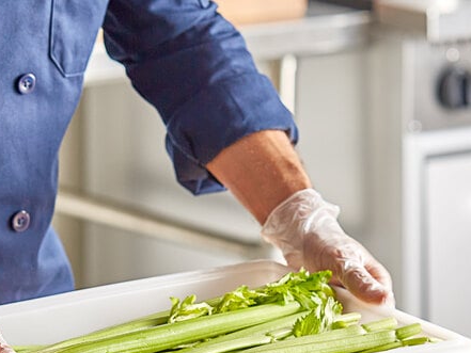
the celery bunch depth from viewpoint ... 208 cm
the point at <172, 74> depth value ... 260 cm
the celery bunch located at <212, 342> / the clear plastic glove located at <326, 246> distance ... 38 cm
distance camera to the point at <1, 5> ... 241 cm
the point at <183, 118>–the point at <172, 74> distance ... 6 cm
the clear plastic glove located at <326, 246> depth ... 241 cm
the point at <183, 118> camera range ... 260 cm
